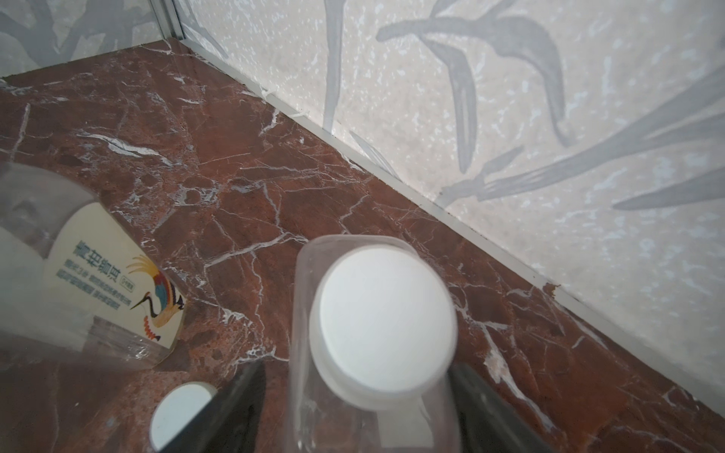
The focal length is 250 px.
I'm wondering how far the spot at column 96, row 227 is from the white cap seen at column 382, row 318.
Just about 142 millimetres.
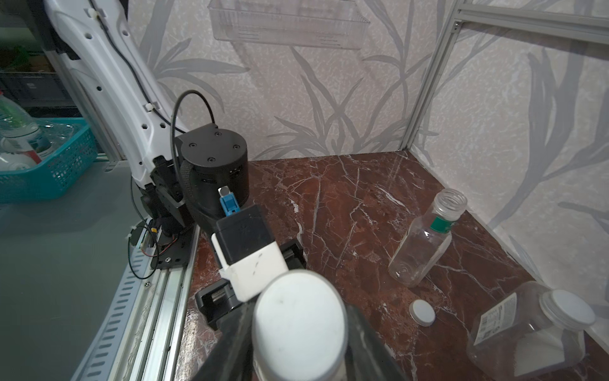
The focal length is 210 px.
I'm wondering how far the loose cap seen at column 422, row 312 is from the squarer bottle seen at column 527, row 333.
Just about 140 millimetres.
